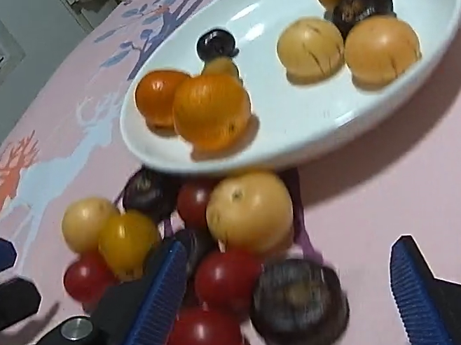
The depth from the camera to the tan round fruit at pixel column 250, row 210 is 191 mm.
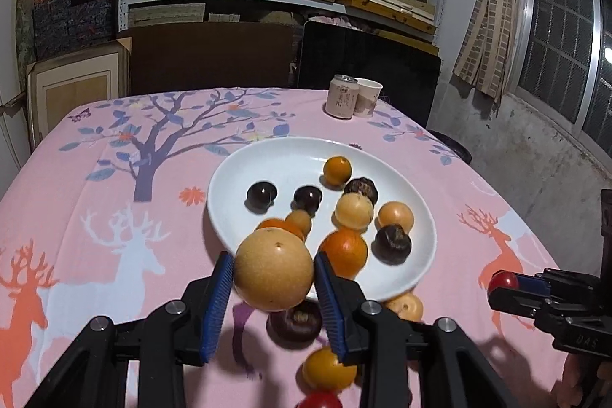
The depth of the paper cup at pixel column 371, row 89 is 520 mm.
